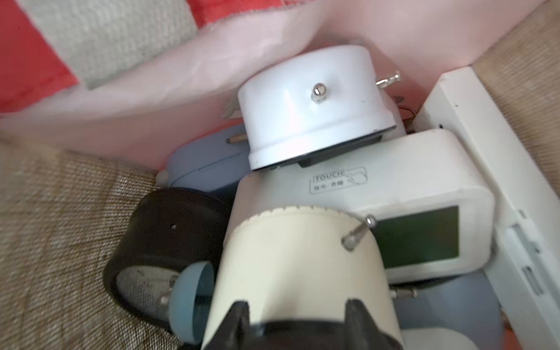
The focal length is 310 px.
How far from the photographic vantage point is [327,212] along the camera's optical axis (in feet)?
0.425

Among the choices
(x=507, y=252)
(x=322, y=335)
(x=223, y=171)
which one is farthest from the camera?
(x=223, y=171)

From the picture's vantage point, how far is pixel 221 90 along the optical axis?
0.135 m

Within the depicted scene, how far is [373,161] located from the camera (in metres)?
0.158

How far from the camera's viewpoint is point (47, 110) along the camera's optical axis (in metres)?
0.104

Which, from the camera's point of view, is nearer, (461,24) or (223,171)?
(461,24)

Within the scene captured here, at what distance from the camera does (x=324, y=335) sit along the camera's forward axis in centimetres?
9.7

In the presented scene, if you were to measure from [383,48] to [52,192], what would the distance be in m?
0.170

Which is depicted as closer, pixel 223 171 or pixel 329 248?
pixel 329 248

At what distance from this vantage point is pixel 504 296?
174 millimetres

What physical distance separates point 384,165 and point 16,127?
0.150m

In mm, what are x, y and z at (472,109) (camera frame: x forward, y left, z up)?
(173, -113, 36)

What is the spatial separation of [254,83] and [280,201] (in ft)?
0.182

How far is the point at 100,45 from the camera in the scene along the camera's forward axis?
0.296 ft

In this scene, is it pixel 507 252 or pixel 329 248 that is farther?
pixel 507 252

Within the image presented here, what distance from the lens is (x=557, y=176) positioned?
0.151 meters

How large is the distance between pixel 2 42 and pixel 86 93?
25mm

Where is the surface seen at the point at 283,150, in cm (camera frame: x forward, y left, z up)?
(14.3, -0.2, 1.1)

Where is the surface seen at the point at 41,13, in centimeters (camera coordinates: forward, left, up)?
(8.0, 6.1, 3.9)

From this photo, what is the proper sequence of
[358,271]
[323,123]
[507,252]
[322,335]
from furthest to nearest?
1. [507,252]
2. [323,123]
3. [358,271]
4. [322,335]

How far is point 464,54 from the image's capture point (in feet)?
0.549

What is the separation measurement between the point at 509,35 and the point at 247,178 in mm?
157

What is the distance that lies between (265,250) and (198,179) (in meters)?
0.103
